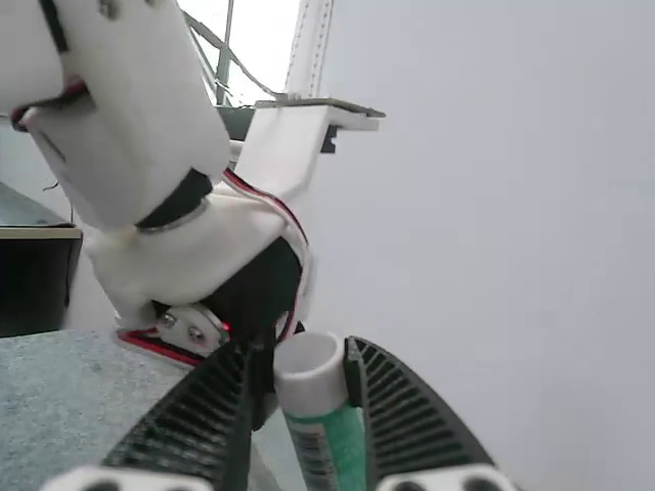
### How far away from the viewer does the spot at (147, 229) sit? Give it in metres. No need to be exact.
Roughly 0.13 metres from the viewpoint.

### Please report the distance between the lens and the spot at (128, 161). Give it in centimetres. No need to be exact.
11 centimetres from the camera.

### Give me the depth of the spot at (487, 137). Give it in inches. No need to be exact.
The spot at (487, 137) sits about 17 inches away.

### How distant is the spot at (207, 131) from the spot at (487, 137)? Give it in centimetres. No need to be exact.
I'd say 38 centimetres.

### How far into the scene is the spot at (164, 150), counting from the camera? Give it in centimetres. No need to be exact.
Approximately 11 centimetres.

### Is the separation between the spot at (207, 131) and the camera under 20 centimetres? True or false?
True.

